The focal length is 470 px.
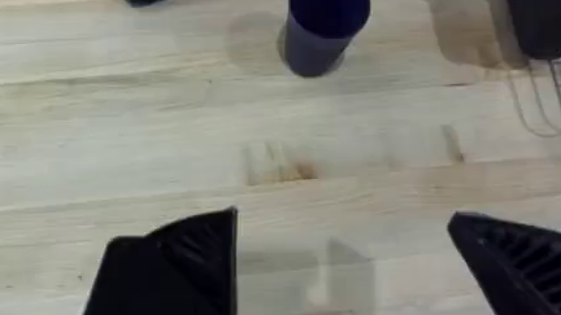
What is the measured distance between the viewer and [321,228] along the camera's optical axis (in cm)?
49.4

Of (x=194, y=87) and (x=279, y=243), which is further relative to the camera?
(x=194, y=87)

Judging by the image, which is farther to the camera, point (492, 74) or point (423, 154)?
point (492, 74)

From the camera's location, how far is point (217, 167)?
496 millimetres

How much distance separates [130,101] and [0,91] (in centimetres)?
13.9

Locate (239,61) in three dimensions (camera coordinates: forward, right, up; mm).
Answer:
(531, -46, 106)

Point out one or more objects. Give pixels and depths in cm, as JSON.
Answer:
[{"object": "navy cup", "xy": [325, 20], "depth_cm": 51.8}]

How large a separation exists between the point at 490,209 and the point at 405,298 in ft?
0.440

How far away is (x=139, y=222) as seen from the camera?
0.471 metres

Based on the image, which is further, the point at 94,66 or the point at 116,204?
the point at 94,66

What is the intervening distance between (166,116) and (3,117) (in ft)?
0.565

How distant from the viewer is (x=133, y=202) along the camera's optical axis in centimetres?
47.5

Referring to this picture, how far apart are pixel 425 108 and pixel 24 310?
47.0 cm

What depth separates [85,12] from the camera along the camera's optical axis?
1.715 feet

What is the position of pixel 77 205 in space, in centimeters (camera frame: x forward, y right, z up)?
(46.7, -20.8, -4.9)

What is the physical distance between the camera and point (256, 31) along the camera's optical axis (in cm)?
54.3

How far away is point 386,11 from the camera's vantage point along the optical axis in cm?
57.1

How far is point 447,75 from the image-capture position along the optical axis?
0.559 meters
